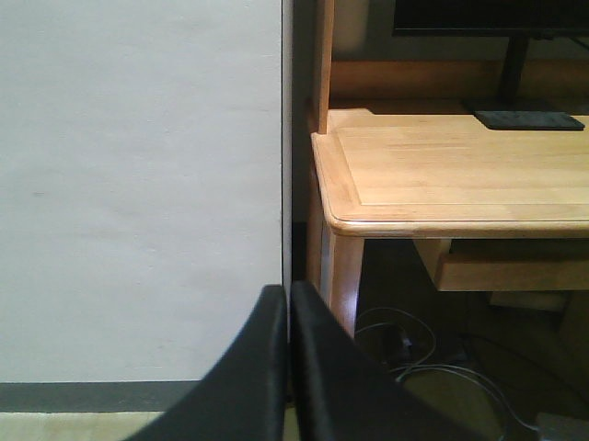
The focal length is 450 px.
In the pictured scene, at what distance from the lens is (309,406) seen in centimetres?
7.6

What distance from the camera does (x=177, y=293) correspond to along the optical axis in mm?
954

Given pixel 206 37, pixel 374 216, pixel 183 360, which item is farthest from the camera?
pixel 183 360

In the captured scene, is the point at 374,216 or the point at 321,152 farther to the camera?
the point at 321,152

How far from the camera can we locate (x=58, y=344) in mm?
1009

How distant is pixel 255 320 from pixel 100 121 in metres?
0.759

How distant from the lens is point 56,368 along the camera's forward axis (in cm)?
104.5

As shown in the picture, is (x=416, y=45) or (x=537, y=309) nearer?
(x=416, y=45)

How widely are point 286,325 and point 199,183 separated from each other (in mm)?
756

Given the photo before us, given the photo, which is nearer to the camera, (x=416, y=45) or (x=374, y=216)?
(x=374, y=216)

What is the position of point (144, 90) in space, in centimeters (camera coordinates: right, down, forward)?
(-23.2, -18.2, 74.8)

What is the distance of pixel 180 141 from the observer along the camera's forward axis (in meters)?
0.793

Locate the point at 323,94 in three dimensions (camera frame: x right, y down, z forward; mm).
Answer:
(63, -179, 761)

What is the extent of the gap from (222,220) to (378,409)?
81.9cm

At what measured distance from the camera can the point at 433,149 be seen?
73.5 cm

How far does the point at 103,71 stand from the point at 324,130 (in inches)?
14.73

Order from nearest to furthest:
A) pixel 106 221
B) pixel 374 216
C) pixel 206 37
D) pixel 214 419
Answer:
pixel 214 419 < pixel 374 216 < pixel 206 37 < pixel 106 221

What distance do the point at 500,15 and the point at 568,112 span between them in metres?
0.256

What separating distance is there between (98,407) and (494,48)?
1222mm

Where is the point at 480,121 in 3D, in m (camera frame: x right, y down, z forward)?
(0.363, -0.149, 0.856)

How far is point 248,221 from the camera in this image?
876 millimetres

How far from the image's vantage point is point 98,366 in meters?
1.046

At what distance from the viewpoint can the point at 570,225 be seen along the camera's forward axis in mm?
544
